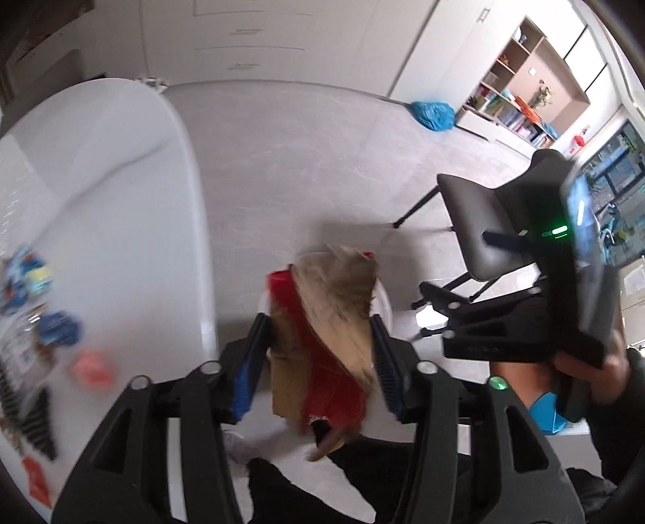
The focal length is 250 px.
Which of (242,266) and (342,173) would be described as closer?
(242,266)

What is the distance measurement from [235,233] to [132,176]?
0.81 m

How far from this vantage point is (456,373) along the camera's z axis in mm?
1004

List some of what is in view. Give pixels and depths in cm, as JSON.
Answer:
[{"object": "white table", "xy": [121, 210], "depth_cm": 20.2}]

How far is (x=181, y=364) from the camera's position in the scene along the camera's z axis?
16.8 centimetres

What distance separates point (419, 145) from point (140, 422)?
77.86 inches

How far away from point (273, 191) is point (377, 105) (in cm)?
128.9

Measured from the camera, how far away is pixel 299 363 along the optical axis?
10.2 cm

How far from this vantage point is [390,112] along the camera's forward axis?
1690mm

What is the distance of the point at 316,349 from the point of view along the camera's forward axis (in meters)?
0.10

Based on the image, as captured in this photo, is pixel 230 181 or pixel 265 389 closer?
pixel 265 389

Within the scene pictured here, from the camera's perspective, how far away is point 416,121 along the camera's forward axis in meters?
1.75

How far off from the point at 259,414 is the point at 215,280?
21.61 inches

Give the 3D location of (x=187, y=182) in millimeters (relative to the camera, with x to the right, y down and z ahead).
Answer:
(-141, -87, 231)

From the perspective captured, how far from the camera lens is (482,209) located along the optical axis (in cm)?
80.4

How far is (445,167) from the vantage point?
5.177 ft

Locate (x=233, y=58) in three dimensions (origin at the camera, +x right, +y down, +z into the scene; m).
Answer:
(-0.597, -1.454, 1.233)

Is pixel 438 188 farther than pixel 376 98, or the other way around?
pixel 376 98
